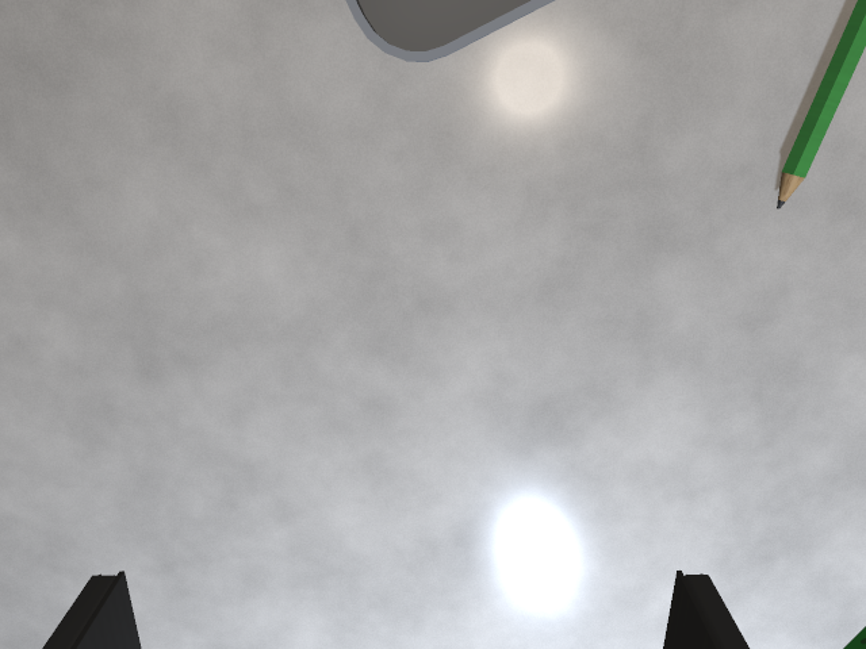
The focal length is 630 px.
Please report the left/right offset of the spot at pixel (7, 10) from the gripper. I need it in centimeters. Probably 16.0 cm left.
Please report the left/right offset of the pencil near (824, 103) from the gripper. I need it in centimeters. Probably 15.7 cm right.
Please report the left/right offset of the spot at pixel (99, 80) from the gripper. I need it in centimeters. Probably 12.9 cm left.
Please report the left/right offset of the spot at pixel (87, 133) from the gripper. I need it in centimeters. Probably 13.8 cm left.
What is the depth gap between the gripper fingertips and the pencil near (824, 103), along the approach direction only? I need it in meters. About 0.195 m, forward only.
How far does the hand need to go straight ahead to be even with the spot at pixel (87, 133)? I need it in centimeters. About 20.9 cm along the axis.
